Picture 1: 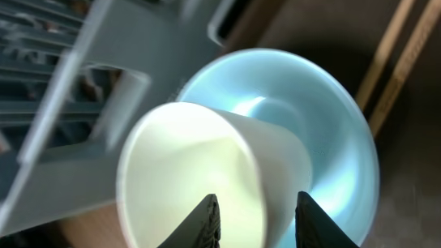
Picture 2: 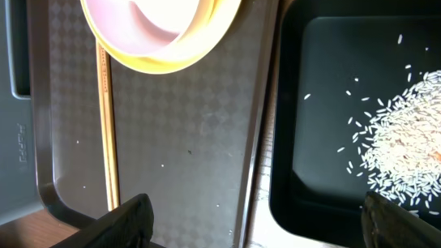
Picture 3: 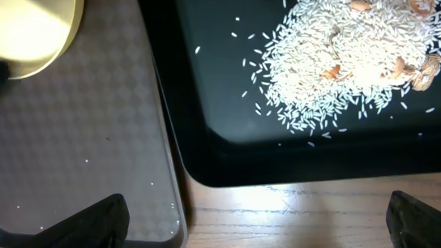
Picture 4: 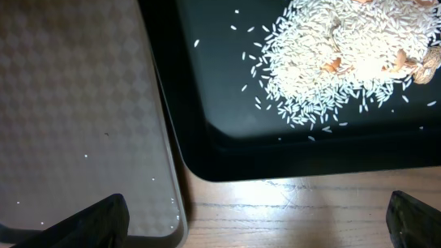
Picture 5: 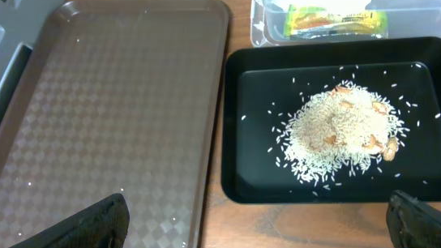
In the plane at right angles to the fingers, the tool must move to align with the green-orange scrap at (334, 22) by 4 inches to the right and 2 inches up.
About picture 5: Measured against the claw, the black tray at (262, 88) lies right.
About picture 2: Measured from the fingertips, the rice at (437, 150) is 7 inches away.
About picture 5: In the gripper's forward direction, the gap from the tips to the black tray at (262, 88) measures 10 inches.
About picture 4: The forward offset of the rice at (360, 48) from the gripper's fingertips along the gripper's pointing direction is 5 inches.
